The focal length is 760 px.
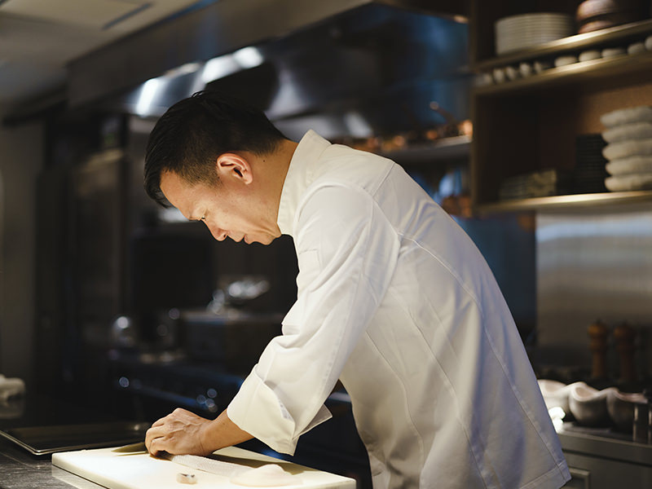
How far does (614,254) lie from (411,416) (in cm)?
158

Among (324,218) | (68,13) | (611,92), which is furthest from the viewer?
(68,13)

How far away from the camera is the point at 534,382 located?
1405 mm

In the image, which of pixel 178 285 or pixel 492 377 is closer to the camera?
pixel 492 377

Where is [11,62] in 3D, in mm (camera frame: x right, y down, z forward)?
(-1915, -1110, 4641)

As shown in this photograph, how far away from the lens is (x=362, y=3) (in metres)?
2.55

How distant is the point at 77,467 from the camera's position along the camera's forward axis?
138 centimetres

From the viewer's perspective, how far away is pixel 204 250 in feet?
17.1

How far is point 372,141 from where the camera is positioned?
3953mm

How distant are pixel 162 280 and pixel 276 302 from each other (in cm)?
79

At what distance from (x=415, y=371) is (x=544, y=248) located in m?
1.69

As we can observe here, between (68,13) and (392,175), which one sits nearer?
(392,175)

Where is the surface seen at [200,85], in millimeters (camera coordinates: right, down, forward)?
(-615, -778, 3717)

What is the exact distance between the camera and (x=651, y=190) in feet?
7.29

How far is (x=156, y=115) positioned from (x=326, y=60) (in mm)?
1815

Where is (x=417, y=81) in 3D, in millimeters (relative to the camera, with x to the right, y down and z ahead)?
(416, -738, 3453)

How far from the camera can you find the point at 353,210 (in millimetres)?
1245

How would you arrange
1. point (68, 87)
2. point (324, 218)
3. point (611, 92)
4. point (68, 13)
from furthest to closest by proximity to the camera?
point (68, 87)
point (68, 13)
point (611, 92)
point (324, 218)

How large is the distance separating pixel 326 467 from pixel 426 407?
1.84 m

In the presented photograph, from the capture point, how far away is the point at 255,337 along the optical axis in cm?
384

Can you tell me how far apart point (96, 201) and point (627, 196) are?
3869mm

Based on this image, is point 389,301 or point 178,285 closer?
point 389,301

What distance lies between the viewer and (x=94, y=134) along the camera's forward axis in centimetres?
580
